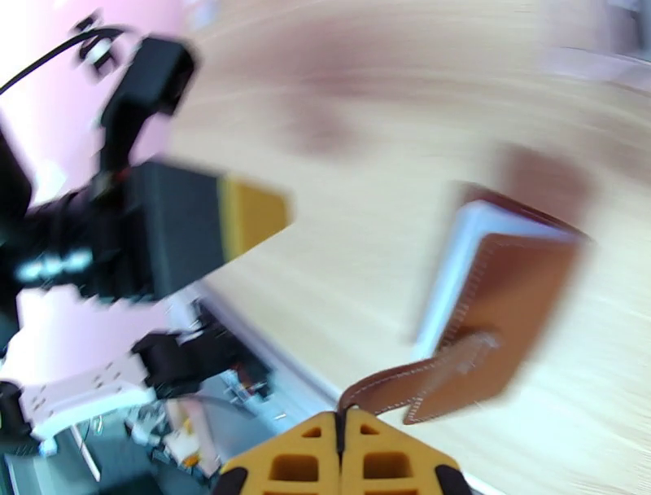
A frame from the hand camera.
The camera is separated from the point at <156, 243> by 5 in.
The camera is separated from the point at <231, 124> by 15 in.
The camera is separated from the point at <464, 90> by 7 in.
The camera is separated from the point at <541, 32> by 5 in.
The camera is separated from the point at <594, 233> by 6 in.
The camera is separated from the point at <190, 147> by 18 in.
